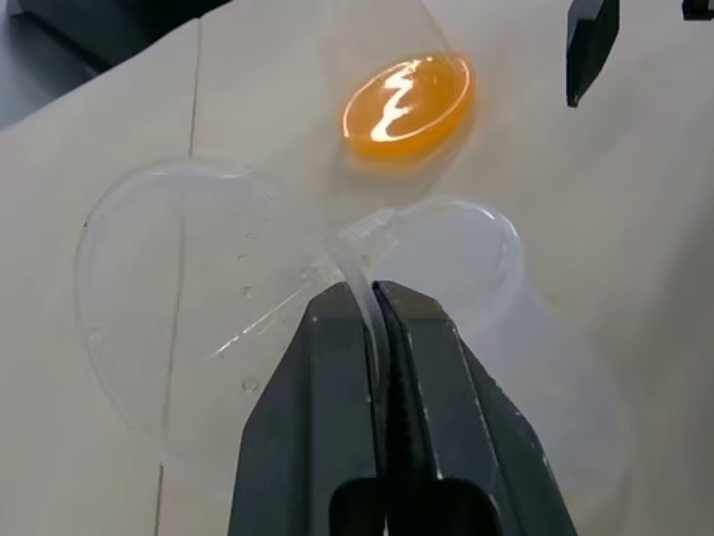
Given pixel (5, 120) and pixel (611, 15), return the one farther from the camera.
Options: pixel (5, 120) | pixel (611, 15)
pixel (5, 120)
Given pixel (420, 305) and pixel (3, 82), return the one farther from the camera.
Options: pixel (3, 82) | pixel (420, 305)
pixel (3, 82)
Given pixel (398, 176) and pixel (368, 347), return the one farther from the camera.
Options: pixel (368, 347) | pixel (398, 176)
pixel (398, 176)
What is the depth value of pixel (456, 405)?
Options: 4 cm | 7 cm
7 cm
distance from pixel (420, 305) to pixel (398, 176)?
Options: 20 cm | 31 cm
31 cm
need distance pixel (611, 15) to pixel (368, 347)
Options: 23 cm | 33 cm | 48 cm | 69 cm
23 cm
